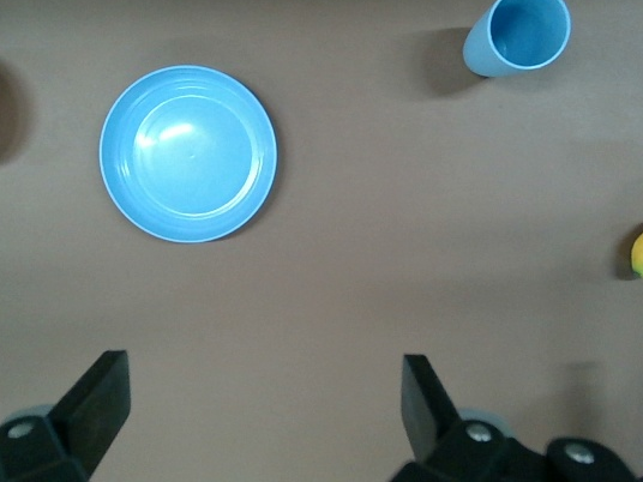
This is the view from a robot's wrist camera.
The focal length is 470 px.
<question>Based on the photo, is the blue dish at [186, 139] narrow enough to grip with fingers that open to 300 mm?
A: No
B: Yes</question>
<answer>B: Yes</answer>
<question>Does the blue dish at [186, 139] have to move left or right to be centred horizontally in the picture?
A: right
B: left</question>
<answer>A: right</answer>
